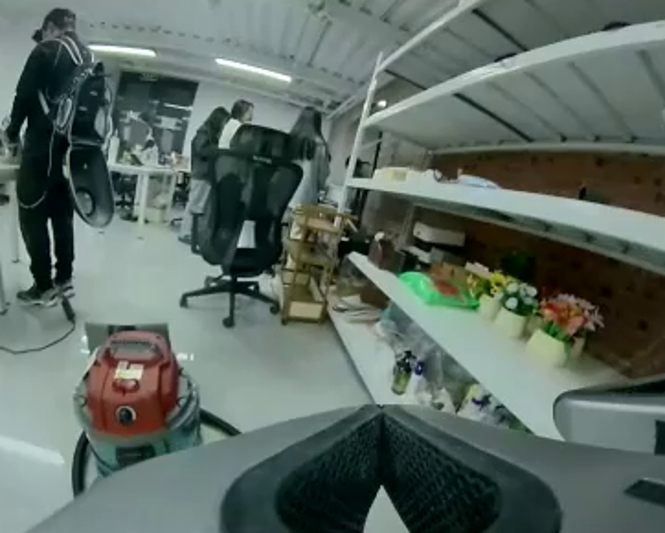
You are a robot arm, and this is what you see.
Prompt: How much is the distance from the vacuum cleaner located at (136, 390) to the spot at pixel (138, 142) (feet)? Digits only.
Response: 12.1

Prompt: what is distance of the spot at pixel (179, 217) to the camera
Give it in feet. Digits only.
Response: 12.9

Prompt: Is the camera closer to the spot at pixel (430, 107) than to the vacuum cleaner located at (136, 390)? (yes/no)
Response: no

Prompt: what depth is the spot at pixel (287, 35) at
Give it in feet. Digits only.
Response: 10.7

